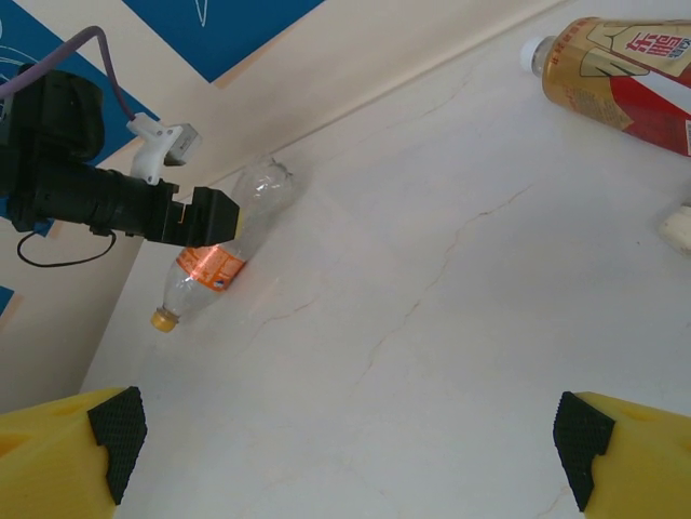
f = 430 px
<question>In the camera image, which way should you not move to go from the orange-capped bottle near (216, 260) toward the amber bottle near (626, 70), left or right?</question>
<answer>Left</answer>
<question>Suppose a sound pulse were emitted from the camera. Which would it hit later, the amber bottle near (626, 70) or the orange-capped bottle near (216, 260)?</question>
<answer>The orange-capped bottle</answer>
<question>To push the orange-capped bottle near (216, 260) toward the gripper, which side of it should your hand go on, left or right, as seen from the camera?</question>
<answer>Left</answer>
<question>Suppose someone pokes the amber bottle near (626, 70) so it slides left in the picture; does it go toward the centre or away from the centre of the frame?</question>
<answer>Toward the centre</answer>
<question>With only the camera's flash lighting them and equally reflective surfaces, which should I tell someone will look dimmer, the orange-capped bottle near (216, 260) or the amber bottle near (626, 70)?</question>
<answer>The orange-capped bottle</answer>
